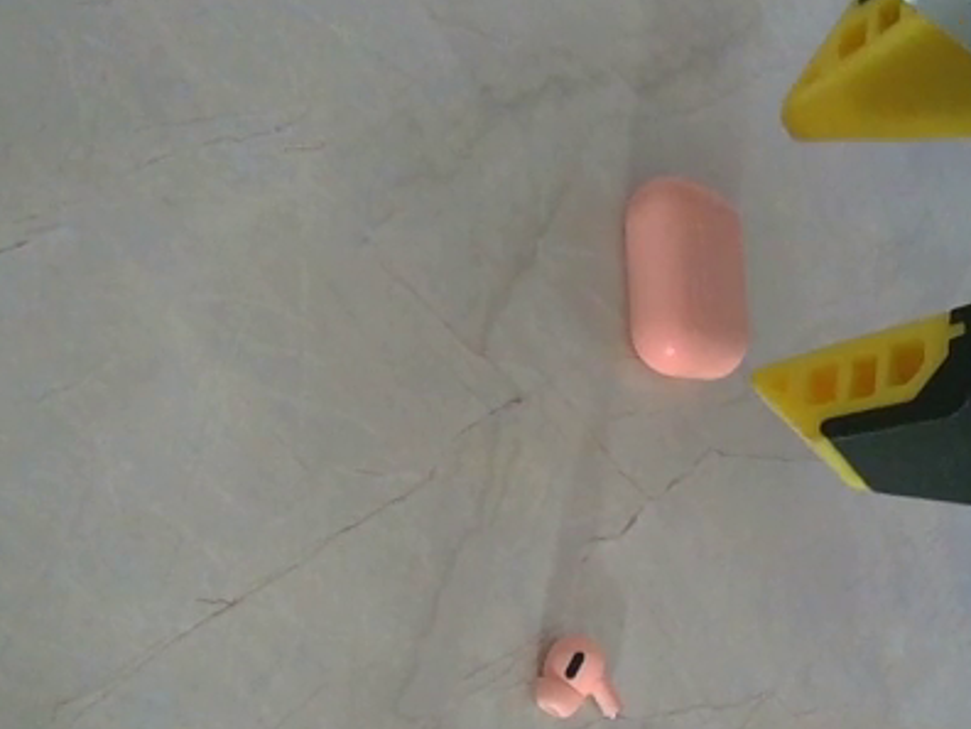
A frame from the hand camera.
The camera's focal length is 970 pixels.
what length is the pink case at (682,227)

It comes to about 2.4 inches.

